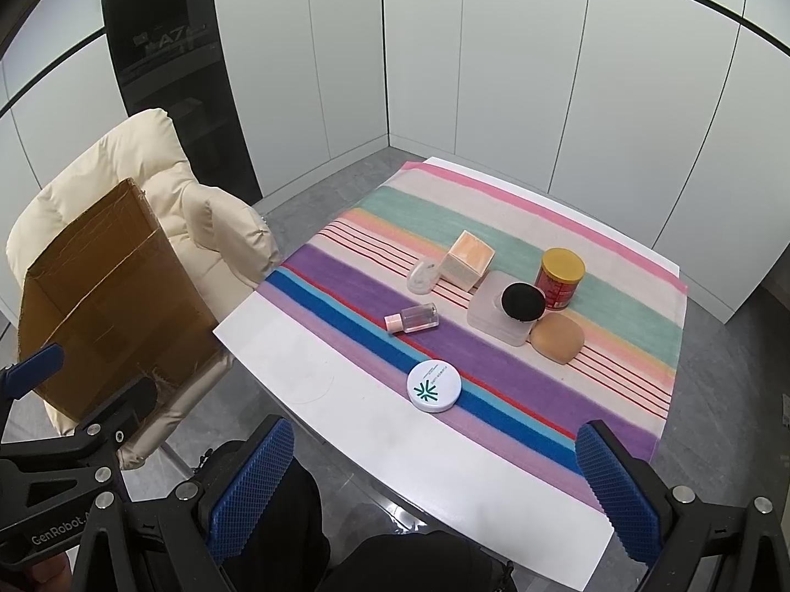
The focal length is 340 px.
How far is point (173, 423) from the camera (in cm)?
39.6
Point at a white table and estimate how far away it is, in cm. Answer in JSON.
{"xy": [376, 454], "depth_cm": 31.6}
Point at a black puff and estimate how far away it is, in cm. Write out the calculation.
Location: (522, 303)
Endpoints: (502, 293), (543, 310)
Apparent size = sqrt((543 - 502)^2 + (310 - 293)^2) = 44 px
Actual size: about 5.3 cm
Depth = focal length * actual size / apparent size = 340 * 5.3 / 44 = 41.0 cm
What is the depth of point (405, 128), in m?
1.46
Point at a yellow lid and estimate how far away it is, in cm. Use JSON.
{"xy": [559, 278], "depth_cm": 37.8}
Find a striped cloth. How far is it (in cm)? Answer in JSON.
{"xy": [613, 300], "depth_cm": 43.6}
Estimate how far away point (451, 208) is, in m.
0.55
